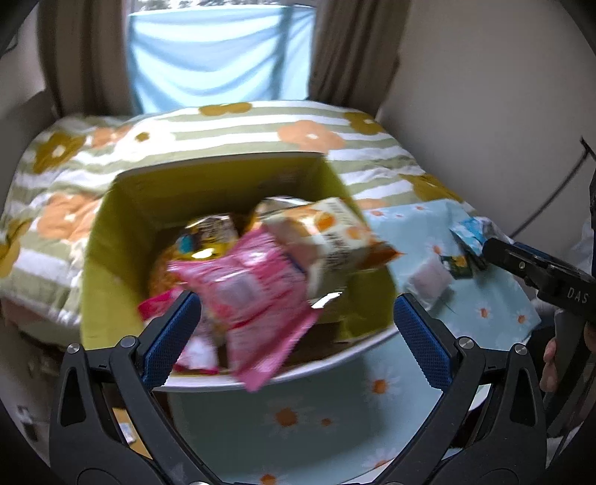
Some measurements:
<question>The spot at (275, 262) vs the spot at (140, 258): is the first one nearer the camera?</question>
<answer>yes</answer>
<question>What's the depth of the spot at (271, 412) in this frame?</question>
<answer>0.212 m</answer>
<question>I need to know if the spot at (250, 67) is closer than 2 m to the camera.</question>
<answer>yes</answer>
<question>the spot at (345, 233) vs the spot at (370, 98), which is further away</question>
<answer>the spot at (370, 98)</answer>
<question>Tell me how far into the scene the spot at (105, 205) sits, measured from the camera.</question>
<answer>0.209 m</answer>
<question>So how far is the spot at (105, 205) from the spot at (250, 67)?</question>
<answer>1.298 m</answer>
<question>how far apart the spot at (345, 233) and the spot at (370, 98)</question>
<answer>1.403 m</answer>
